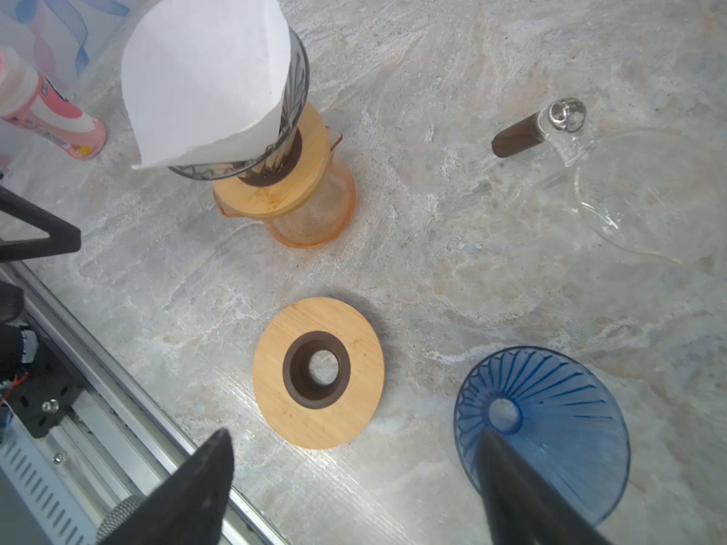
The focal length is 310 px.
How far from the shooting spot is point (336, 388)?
0.260 meters

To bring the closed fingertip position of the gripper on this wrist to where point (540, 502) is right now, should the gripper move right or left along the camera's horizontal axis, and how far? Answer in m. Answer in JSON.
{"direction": "right", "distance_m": 0.039}

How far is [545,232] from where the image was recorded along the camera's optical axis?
0.288 metres

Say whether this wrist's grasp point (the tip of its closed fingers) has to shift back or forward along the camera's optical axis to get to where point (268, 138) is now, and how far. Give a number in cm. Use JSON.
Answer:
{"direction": "forward", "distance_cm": 6.8}

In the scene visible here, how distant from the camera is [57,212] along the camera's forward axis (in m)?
0.392

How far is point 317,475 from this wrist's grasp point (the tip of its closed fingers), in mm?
215

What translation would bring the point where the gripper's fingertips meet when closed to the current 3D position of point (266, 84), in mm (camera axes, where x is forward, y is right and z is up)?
(55, -45, 137)

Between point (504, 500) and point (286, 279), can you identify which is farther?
point (286, 279)

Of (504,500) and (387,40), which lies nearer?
(504,500)

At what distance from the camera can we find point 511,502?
0.065m

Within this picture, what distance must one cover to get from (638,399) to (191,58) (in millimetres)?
375

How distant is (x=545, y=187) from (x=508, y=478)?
0.968 feet

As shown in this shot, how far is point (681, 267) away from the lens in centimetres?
26.4

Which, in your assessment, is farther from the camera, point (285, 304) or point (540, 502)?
point (285, 304)

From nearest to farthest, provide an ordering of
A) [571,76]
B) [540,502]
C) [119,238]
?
[540,502]
[571,76]
[119,238]

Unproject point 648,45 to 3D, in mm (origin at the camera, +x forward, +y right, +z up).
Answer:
(315, 285, 214)

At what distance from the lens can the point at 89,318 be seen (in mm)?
345

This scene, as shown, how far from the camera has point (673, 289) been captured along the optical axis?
0.261 metres

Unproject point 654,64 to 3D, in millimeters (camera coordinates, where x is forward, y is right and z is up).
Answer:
(310, 286, 192)

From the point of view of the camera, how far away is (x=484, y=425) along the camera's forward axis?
234mm

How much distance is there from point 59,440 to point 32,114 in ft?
1.105

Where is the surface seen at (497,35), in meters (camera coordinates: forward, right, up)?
(0.346, 0.150, 0.249)

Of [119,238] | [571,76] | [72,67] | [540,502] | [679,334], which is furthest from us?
[72,67]

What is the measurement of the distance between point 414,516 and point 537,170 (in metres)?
0.312

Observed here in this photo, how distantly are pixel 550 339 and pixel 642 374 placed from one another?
6.8cm

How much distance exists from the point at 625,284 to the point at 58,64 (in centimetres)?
81.4

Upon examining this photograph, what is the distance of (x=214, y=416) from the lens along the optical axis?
0.296m
